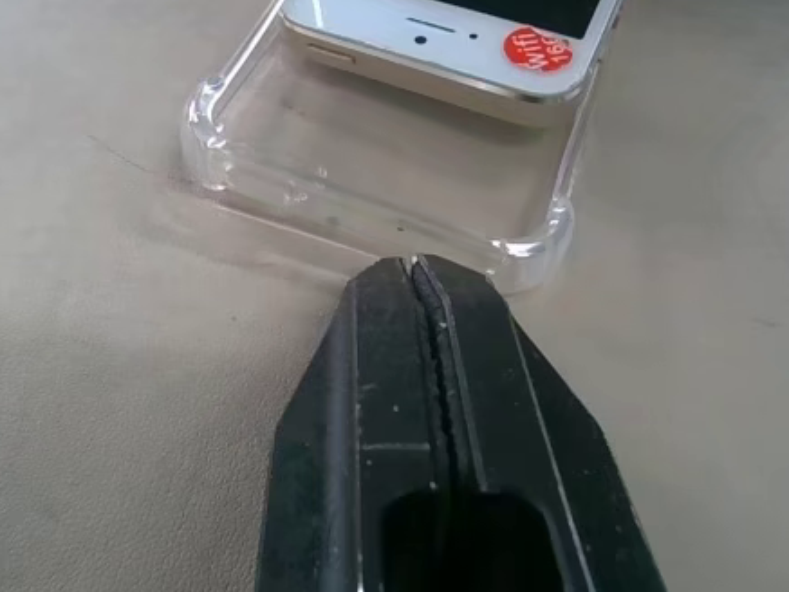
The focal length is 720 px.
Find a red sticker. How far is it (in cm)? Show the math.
Pixel: (544, 53)
Edges: (505, 39), (568, 63)
Span in pixels = sqrt((568 - 505)^2 + (63 - 39)^2) = 67 px
True span ≈ 1.1 cm
Depth = focal length * true span / span in pixels = 720 * 1.1 / 67 = 11.8 cm
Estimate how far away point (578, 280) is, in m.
0.104
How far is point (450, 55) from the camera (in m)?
0.114
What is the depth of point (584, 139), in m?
0.121
